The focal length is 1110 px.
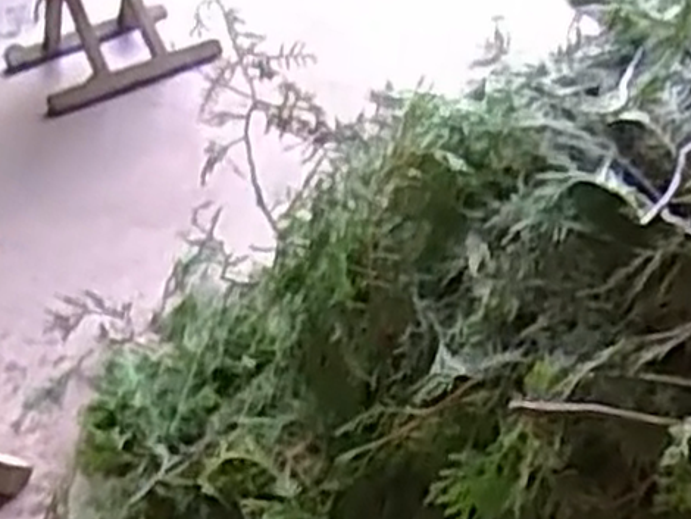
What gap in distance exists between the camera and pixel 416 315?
0.78m

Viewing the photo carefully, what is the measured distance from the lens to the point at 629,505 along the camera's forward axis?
0.66m

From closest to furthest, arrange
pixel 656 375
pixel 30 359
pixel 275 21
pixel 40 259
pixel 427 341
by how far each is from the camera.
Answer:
pixel 656 375 < pixel 427 341 < pixel 30 359 < pixel 40 259 < pixel 275 21

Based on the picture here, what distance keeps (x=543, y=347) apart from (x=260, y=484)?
0.26m

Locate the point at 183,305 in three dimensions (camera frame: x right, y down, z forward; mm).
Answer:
(-162, 45, 1104)

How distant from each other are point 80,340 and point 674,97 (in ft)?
2.18

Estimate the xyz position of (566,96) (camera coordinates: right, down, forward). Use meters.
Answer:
(0.161, -0.119, 0.799)

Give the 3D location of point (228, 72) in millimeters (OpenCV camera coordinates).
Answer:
(-101, -161, 955)

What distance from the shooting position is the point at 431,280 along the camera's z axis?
0.79m

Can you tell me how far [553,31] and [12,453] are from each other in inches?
40.98

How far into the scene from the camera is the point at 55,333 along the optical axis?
1.16 metres

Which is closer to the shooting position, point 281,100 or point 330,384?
point 330,384

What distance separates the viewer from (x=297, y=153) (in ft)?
3.27

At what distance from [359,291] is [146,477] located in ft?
0.84

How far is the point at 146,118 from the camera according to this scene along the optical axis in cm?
149.0

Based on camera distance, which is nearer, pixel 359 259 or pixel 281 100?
pixel 359 259

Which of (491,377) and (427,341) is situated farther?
(427,341)

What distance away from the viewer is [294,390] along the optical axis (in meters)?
0.82

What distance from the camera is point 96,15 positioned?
172.0 centimetres

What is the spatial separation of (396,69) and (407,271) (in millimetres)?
1054

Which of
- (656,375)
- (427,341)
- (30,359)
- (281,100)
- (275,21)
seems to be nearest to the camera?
(656,375)

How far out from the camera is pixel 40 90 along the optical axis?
1592mm

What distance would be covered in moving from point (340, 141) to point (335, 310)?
0.817 feet
